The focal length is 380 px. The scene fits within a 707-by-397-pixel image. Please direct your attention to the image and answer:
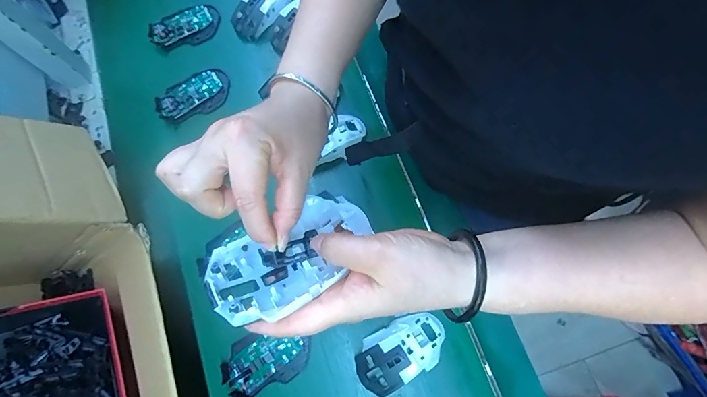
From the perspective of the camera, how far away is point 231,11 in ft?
2.103

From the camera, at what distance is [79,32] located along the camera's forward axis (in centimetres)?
65.4

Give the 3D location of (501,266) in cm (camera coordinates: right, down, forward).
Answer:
(9.5, 4.3, 24.8)

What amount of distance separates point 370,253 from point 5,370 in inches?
16.91

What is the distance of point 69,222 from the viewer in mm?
377

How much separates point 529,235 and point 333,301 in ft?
0.475

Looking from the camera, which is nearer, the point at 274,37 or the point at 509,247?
the point at 509,247

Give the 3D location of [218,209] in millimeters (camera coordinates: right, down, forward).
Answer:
(-82, 7, 232)

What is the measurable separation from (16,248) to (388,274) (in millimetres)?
405

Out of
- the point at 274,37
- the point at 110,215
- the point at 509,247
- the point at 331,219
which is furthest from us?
the point at 274,37

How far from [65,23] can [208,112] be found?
33.2 centimetres

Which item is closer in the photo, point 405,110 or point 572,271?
point 572,271

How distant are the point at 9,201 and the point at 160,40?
0.383 meters

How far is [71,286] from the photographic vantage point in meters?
0.481

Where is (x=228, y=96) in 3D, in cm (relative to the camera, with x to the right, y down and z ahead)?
(-19.6, -16.1, 59.7)

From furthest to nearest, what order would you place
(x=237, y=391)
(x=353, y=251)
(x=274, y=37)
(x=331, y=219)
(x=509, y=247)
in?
(x=274, y=37) → (x=237, y=391) → (x=331, y=219) → (x=509, y=247) → (x=353, y=251)

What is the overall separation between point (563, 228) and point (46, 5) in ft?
2.760

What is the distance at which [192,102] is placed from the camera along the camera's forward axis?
589 mm

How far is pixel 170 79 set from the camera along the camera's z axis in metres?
0.606

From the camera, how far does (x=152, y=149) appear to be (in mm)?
573

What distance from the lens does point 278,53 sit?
62.0cm

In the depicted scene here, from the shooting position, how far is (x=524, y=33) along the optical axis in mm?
261

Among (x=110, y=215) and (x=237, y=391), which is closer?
(x=110, y=215)
